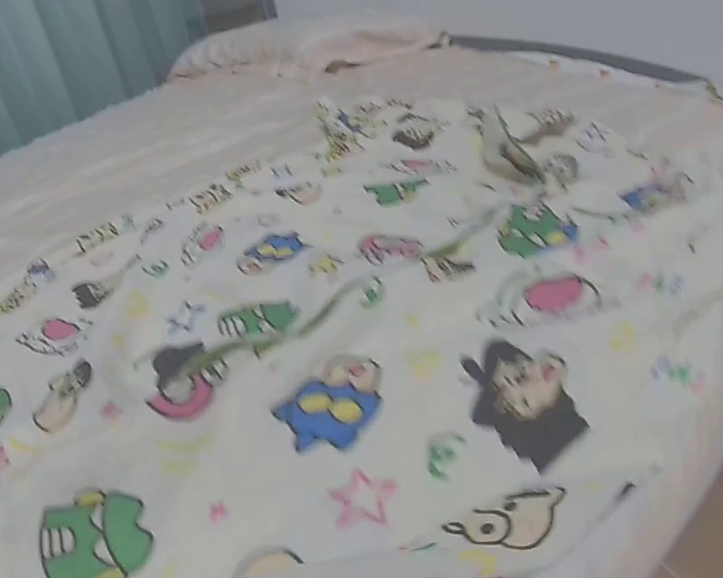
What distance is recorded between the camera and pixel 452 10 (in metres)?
1.04

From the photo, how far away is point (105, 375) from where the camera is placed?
21.0 cm

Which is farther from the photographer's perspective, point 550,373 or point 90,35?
point 90,35

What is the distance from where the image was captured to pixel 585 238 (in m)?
0.29

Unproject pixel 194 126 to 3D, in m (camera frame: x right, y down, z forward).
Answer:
(-0.252, -0.272, 0.687)

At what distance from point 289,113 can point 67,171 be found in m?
0.36

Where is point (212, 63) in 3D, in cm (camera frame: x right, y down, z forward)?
(-36.2, -62.9, 114.3)

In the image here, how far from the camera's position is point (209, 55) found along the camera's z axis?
45.13 inches

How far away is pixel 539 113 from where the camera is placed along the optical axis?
46.1 centimetres

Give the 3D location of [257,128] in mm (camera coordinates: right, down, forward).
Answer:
(-132, -224, 608)

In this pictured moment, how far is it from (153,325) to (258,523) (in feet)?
0.50

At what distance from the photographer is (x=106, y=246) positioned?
1.141 ft

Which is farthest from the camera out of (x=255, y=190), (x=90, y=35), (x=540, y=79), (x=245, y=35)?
(x=90, y=35)

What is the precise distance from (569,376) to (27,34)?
5.680 ft

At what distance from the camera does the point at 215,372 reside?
0.20 metres

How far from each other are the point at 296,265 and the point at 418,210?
4.12 inches

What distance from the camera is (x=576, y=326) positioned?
23.4 centimetres

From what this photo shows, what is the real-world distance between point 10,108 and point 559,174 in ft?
5.26

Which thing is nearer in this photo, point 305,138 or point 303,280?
point 303,280

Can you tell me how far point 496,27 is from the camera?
0.99 m

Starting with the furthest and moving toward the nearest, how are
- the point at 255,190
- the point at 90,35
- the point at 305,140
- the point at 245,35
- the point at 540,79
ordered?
1. the point at 90,35
2. the point at 245,35
3. the point at 540,79
4. the point at 305,140
5. the point at 255,190

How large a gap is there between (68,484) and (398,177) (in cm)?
35.1

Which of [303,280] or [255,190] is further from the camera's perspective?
[255,190]
